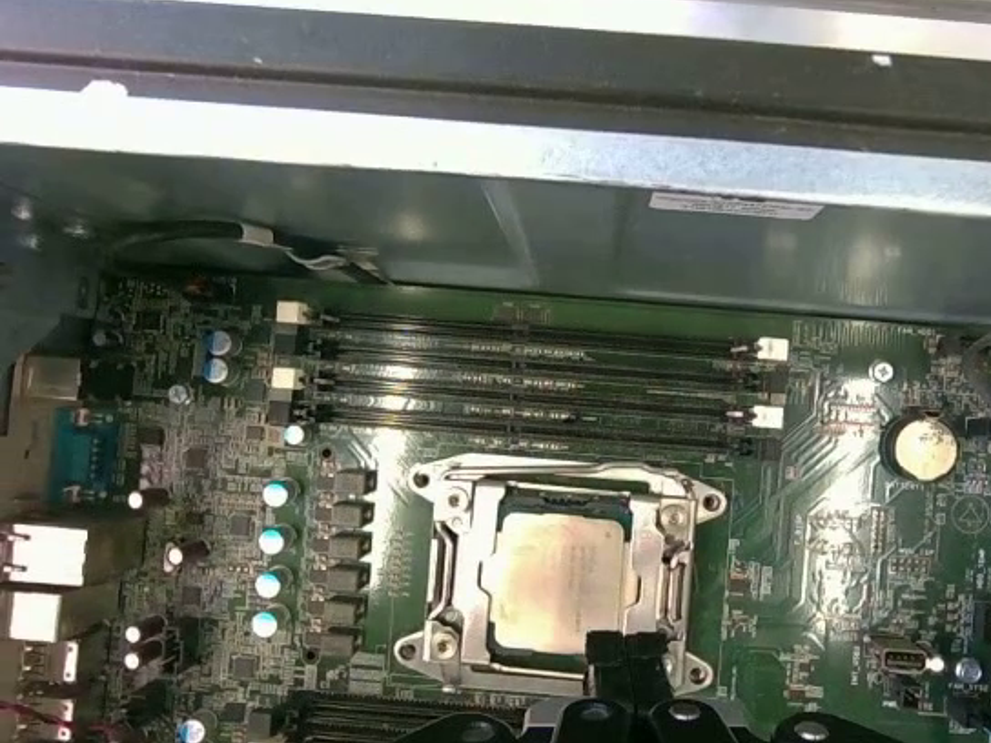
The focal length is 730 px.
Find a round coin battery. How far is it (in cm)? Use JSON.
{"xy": [917, 445], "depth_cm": 22.9}
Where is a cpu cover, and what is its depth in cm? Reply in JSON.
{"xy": [684, 570], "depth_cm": 22.7}
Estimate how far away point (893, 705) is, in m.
0.233
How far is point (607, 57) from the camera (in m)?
0.086
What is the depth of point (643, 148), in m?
0.087
